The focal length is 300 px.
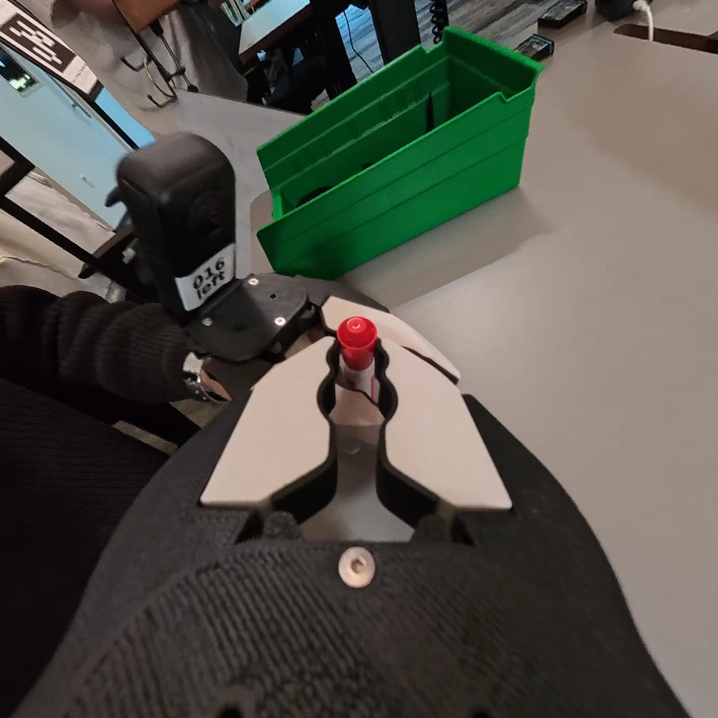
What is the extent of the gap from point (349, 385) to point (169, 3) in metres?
0.609

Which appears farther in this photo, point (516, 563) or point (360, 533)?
point (360, 533)

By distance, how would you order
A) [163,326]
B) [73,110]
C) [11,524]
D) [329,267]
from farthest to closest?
[73,110], [329,267], [163,326], [11,524]

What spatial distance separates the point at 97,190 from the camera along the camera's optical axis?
11.056 ft

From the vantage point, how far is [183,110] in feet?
1.722

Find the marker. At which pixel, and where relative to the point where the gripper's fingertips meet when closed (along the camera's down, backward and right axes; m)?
(355, 346), offset (0.001, 0.012, -0.001)

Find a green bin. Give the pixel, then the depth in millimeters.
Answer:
(396, 194), 301 millimeters

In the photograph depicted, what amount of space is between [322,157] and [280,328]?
38.2 centimetres

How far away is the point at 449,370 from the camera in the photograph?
6.50 inches

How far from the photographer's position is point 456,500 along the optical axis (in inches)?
2.57

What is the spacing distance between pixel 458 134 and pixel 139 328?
1.096 feet

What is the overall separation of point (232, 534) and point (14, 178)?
95.0 cm

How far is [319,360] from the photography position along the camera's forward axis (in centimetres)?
11.1

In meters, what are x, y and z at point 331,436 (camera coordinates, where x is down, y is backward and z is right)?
(0.021, -0.080, -0.007)

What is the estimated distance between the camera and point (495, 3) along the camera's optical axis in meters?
2.375

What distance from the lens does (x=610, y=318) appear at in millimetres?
226

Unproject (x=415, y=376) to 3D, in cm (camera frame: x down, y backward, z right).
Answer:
(0.6, -10.4, 1.9)

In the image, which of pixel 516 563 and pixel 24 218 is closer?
pixel 516 563

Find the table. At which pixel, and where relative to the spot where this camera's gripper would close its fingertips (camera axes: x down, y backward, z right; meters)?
[582,349], offset (0.000, -0.077, 0.166)

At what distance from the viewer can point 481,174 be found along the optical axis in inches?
12.03
